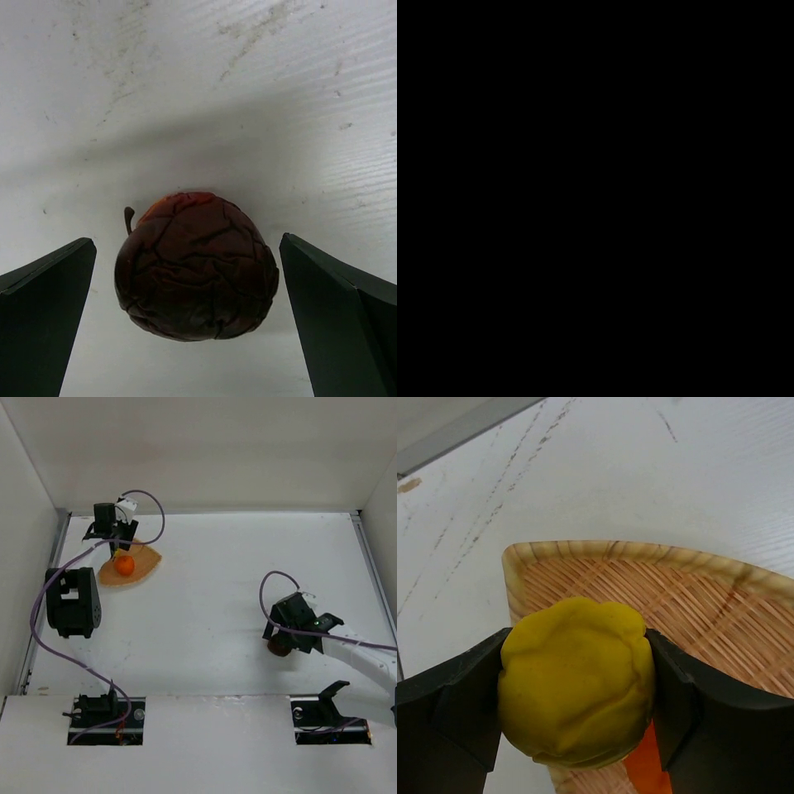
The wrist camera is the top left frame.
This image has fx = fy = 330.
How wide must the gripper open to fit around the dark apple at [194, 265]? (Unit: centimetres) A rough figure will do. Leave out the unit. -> 7
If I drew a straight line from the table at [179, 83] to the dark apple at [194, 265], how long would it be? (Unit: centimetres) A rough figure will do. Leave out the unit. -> 8
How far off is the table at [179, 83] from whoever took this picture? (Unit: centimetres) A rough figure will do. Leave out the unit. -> 15
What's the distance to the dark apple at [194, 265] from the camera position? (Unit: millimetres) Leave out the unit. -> 121
